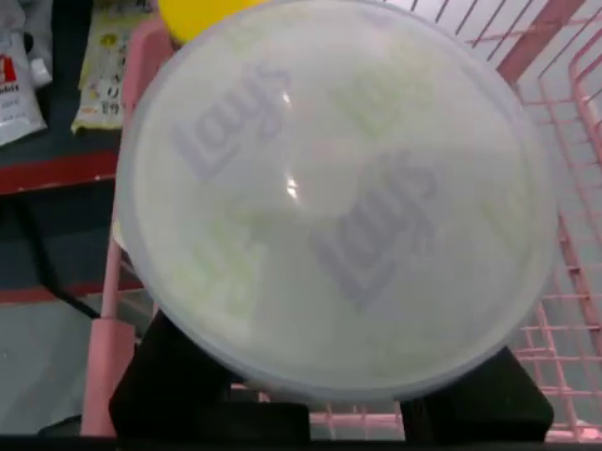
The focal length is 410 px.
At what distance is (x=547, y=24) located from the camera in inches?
13.39

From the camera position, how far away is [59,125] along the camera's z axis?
518 mm

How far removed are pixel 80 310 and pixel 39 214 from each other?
24.5 centimetres

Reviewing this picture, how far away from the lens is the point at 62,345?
0.891 metres

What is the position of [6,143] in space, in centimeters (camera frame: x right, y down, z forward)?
(-39.2, -11.0, 51.9)

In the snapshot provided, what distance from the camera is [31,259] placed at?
88.6cm

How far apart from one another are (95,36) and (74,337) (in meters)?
0.664

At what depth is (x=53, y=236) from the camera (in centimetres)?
89.4

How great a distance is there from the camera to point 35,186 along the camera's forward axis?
536 millimetres

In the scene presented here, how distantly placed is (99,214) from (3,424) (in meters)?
0.511

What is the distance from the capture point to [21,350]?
35.53 inches

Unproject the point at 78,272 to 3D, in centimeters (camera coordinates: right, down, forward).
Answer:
(-48.8, 10.3, 86.4)

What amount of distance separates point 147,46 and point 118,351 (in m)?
0.209

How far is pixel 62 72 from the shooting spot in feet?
1.797

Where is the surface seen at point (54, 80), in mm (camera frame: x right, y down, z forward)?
(-341, -200, 544)

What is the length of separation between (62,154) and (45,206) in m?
0.504

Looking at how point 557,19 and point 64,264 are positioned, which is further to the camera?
point 64,264

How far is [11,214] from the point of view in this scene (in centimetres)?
92.2

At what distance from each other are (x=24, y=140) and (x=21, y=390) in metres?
0.654

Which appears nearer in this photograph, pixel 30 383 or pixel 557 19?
pixel 557 19
